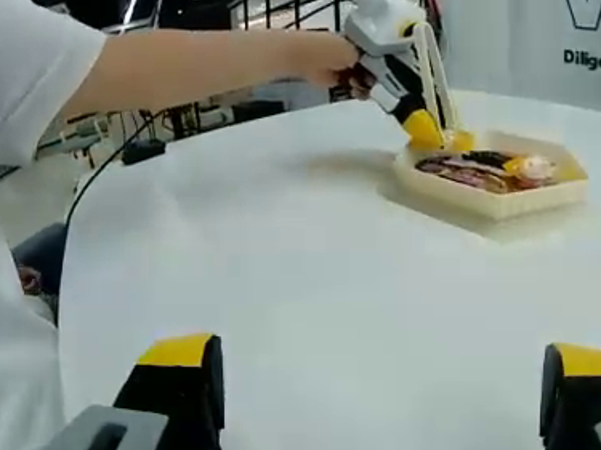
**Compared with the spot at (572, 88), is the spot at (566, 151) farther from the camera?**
no

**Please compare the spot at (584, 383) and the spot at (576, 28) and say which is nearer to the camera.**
the spot at (584, 383)

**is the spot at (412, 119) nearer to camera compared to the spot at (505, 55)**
yes

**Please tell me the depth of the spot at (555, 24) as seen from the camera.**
1.61 metres

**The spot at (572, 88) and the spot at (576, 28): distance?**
0.48 metres

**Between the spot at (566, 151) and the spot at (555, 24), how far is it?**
2.43 metres

